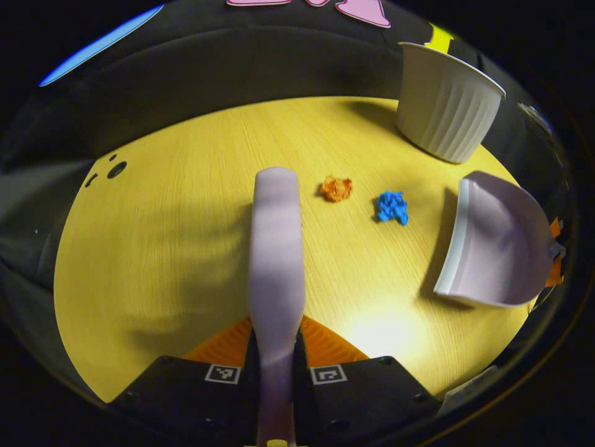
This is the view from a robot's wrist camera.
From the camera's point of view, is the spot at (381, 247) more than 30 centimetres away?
No
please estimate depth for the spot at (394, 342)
Estimated at 14.6 centimetres.
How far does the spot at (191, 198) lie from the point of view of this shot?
Depth: 21.4 centimetres.
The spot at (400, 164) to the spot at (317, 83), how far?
I get 26.1 centimetres.
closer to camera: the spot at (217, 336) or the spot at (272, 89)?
The spot at (217, 336) is nearer.
